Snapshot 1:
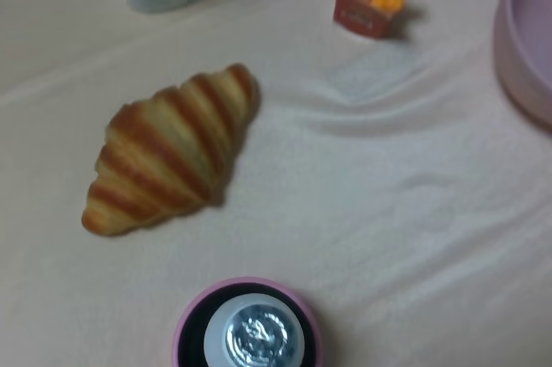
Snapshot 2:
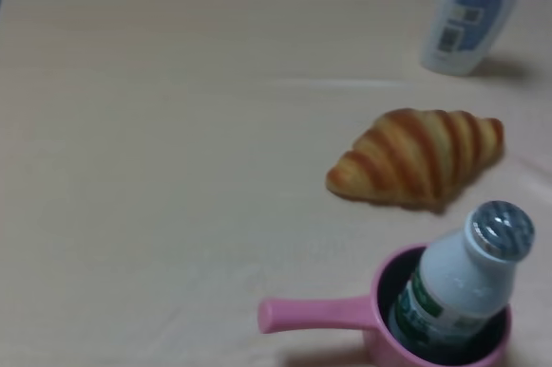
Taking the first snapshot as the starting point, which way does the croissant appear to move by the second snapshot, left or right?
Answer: Right
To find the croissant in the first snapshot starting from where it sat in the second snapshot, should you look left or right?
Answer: Left
